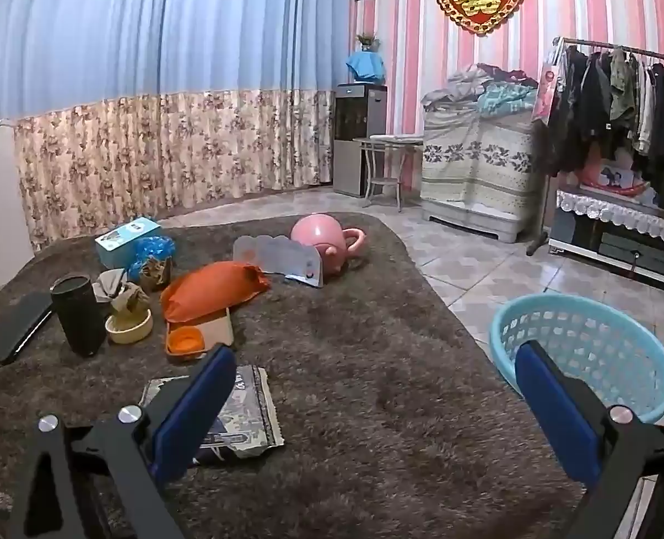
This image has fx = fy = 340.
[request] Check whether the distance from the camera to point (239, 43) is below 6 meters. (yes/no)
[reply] yes
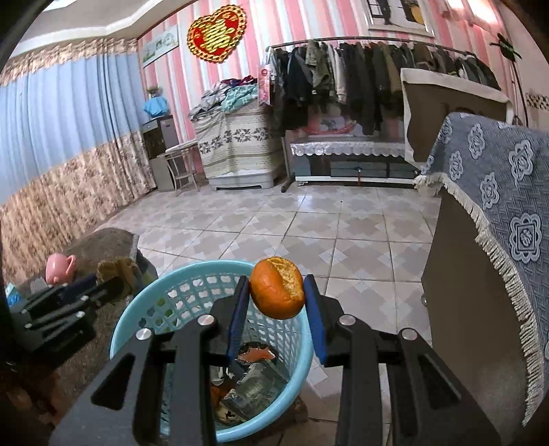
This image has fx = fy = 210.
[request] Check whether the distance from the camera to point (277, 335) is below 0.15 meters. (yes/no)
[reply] no
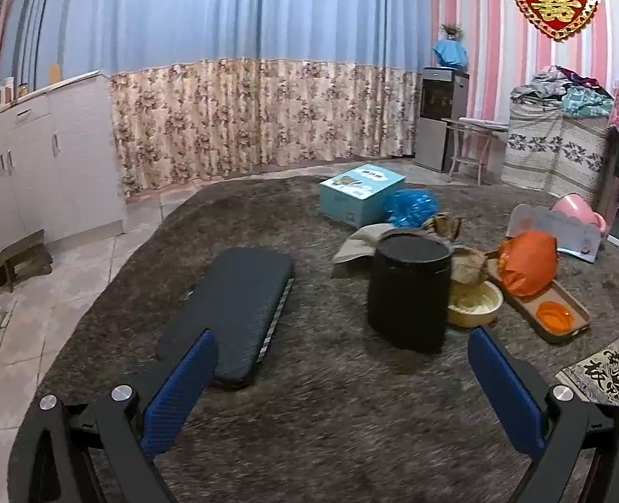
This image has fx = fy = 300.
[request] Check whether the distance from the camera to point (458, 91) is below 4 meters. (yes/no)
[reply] yes
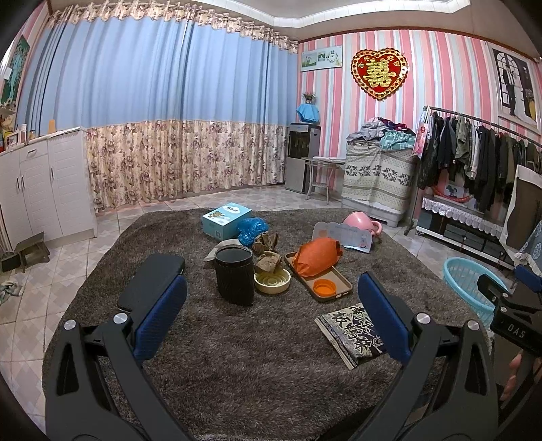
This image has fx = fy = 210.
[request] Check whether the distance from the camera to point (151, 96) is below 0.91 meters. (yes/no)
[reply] no
